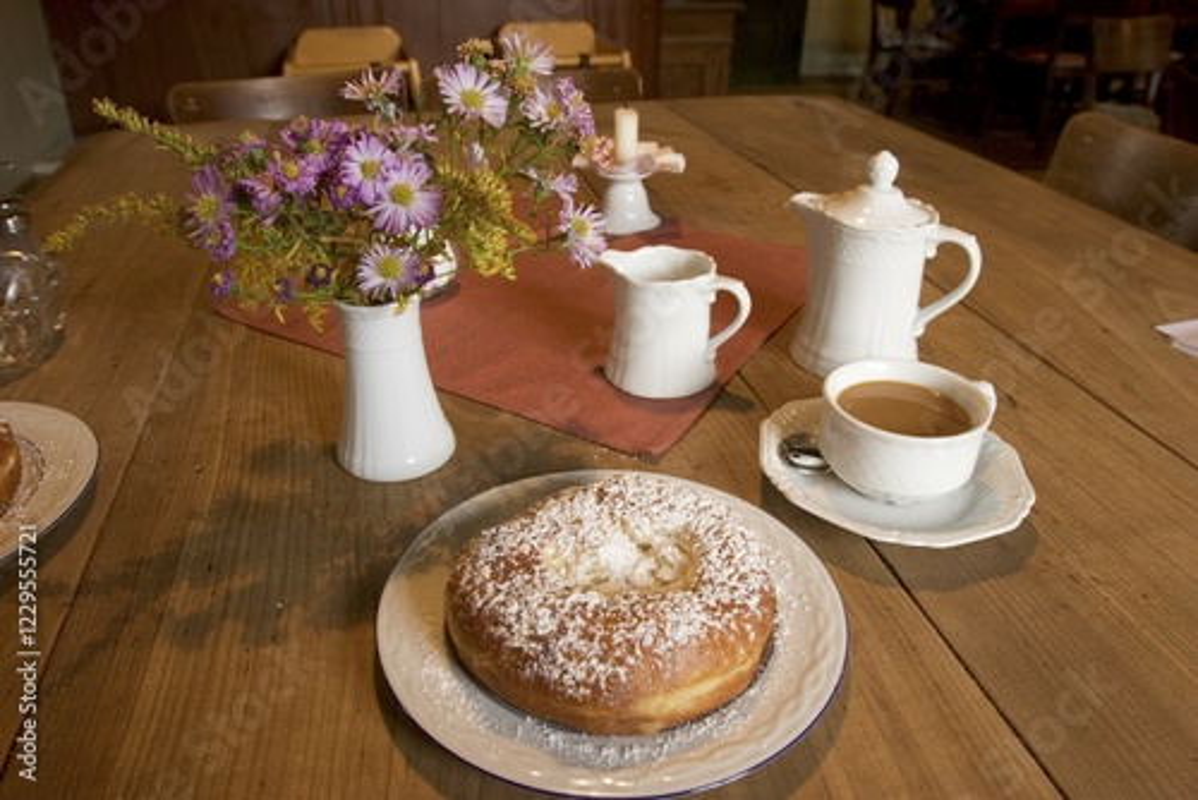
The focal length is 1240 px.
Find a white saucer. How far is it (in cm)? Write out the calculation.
Pixel: (902, 523)
Endpoints: (763, 465), (1026, 513)
Apparent size = √((1026 - 763)² + (513 - 465)²) = 267 px
Actual size ≈ 16.6 cm
Depth = focal length × actual size / apparent size = 1240 × 16.6 / 267 = 77.1 cm
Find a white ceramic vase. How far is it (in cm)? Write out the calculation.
Pixel: (389, 398)
Endpoints: (377, 307), (401, 480)
Apparent size = √((401 - 377)² + (480 - 307)²) = 175 px
Actual size ≈ 11.2 cm
Depth = focal length × actual size / apparent size = 1240 × 11.2 / 175 = 79.4 cm
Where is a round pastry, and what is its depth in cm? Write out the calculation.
Pixel: (614, 607)
Endpoints: (446, 616), (775, 597)
Apparent size = √((775 - 446)² + (616 - 597)²) = 330 px
Actual size ≈ 16.7 cm
Depth = focal length × actual size / apparent size = 1240 × 16.7 / 330 = 62.8 cm
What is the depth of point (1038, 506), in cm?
78.1
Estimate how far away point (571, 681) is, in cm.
60.0
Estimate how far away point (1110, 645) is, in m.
0.678
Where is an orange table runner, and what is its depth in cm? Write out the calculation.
Pixel: (573, 334)
Endpoints: (224, 314), (803, 300)
Apparent size = √((803 - 224)² + (314 - 300)²) = 579 px
Actual size ≈ 46.2 cm
Depth = focal length × actual size / apparent size = 1240 × 46.2 / 579 = 98.9 cm
